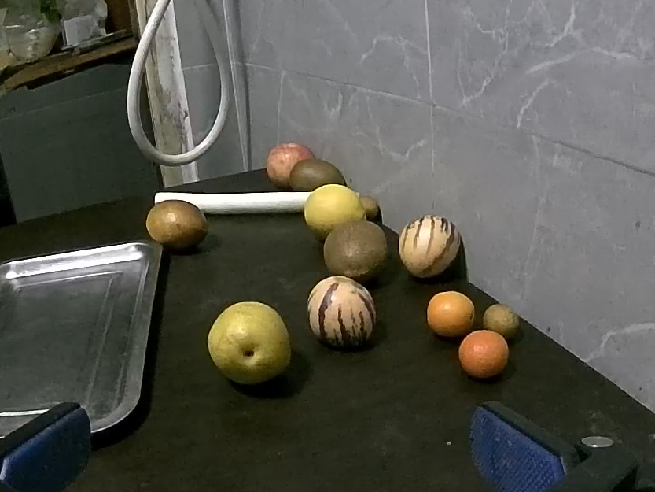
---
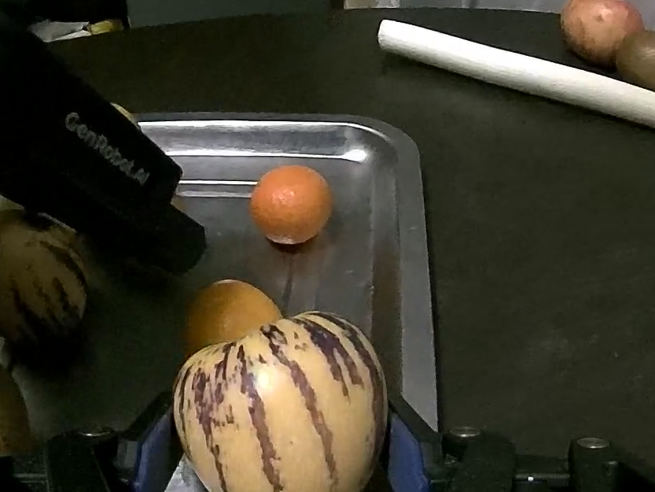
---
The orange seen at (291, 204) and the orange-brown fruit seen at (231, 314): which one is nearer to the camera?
orange-brown fruit
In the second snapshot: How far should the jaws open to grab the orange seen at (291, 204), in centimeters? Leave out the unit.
3.5
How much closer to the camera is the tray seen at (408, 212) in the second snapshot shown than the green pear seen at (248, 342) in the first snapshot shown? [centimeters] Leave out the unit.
12.6
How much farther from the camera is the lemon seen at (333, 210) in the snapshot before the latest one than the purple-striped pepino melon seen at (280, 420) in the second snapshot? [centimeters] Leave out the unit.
45.8
